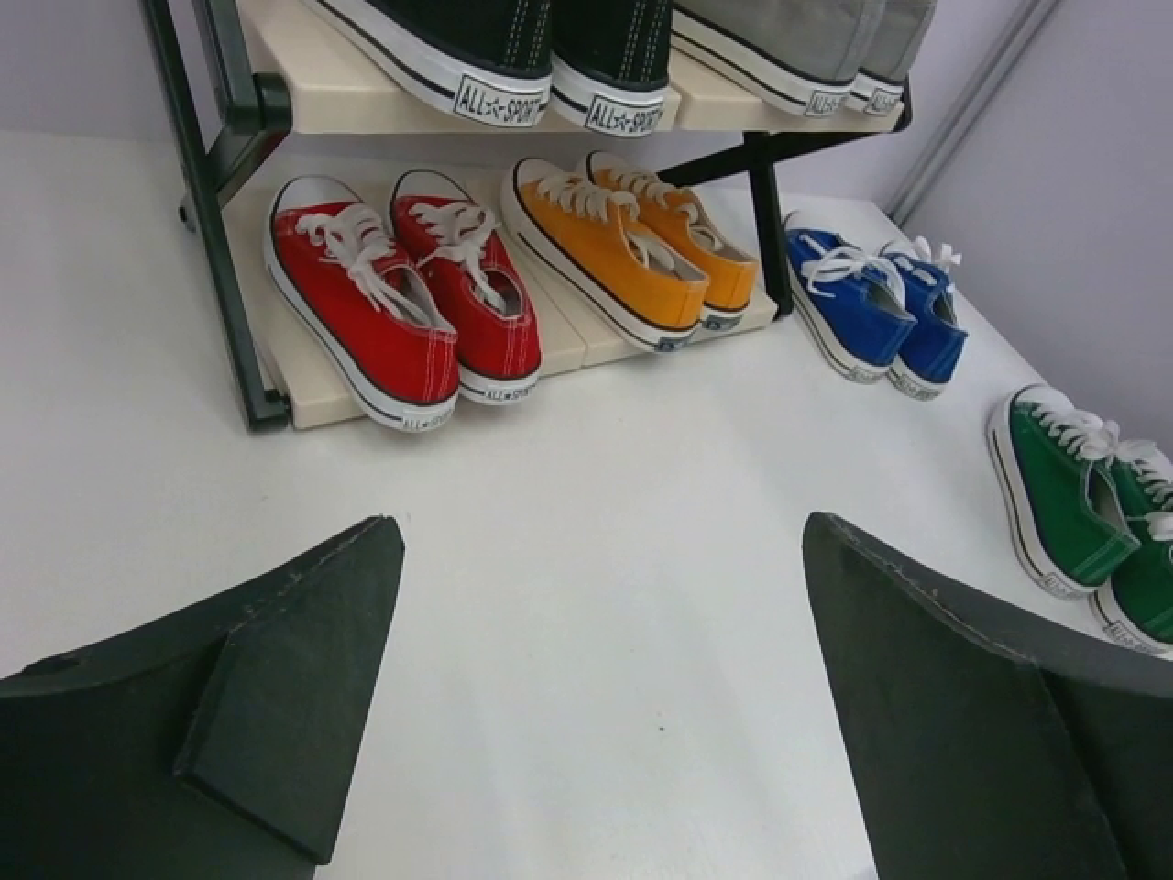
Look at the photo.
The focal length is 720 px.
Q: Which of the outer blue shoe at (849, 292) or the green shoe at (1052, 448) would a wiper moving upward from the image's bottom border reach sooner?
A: the green shoe
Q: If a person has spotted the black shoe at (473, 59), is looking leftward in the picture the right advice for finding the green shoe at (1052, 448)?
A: no
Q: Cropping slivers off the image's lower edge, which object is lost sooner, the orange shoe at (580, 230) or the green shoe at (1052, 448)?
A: the green shoe
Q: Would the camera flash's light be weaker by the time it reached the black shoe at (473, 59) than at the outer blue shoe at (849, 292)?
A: no
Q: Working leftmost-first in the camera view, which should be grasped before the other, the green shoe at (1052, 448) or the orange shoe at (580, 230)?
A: the orange shoe
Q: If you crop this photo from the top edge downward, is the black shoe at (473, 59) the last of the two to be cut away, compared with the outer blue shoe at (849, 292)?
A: no
